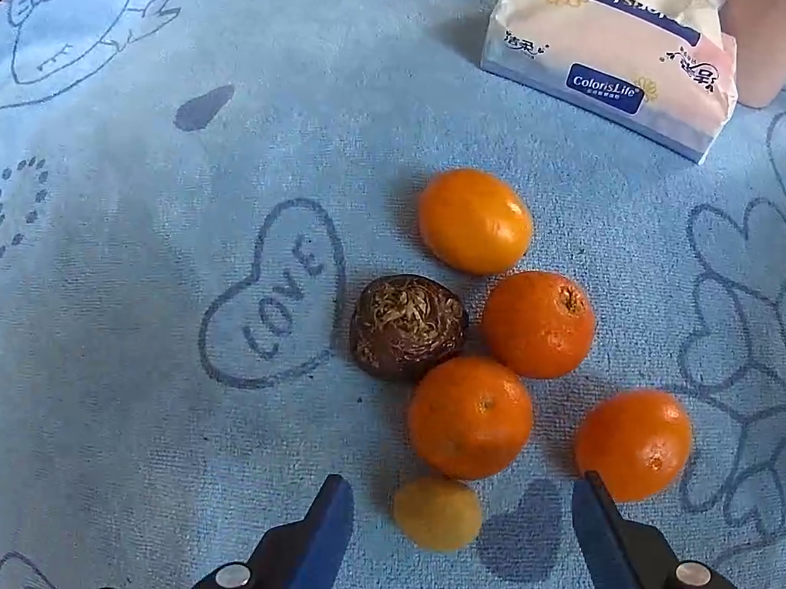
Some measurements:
### Would the small yellow-brown fruit @ 437,513 go between two walls 70 mm apart? True or false?
true

### From this vantage point, how far off is the tissue pack? Tell me briefly.
About 183 mm from the camera.

### Width of the dark wrinkled fruit @ 406,327 please. Tell me briefly.
roughly 38 mm

